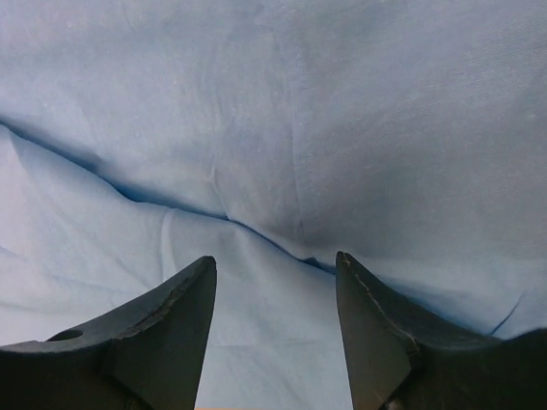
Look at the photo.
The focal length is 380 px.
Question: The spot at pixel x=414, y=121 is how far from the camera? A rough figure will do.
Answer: 14 centimetres.

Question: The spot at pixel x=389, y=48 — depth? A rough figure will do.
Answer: 13 centimetres.

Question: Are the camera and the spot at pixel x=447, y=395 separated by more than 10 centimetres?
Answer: No.

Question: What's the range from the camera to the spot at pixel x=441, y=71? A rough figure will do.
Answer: 13 centimetres.

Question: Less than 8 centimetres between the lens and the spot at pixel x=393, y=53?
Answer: No.

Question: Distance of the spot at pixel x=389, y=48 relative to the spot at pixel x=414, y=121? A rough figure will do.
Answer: 3 centimetres.

